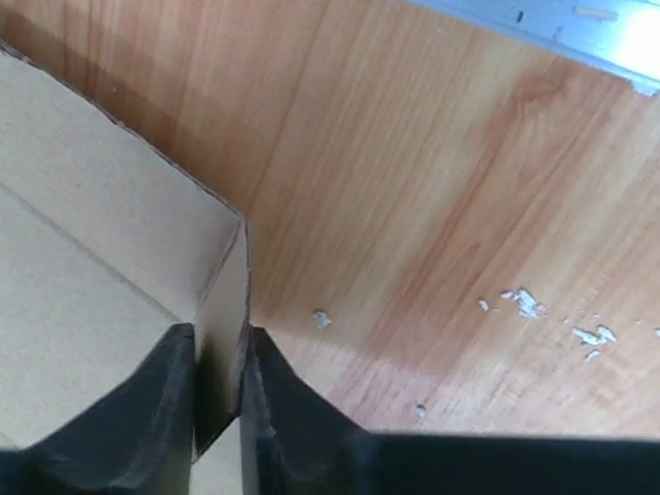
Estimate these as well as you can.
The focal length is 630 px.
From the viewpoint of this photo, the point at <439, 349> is 14.8cm away.
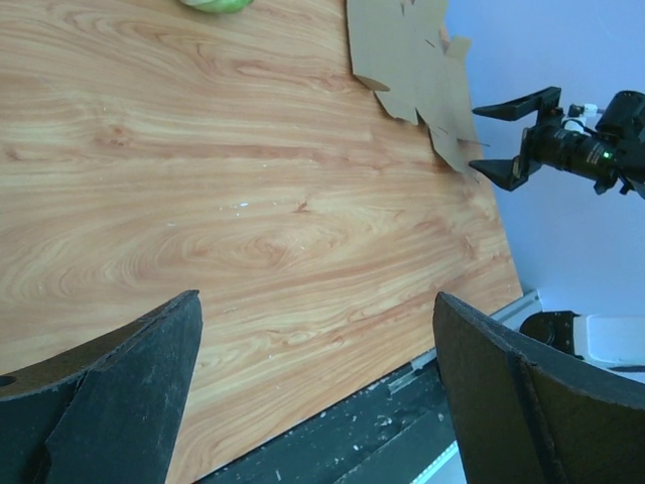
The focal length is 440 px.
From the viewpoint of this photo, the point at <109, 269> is 31.8cm away.
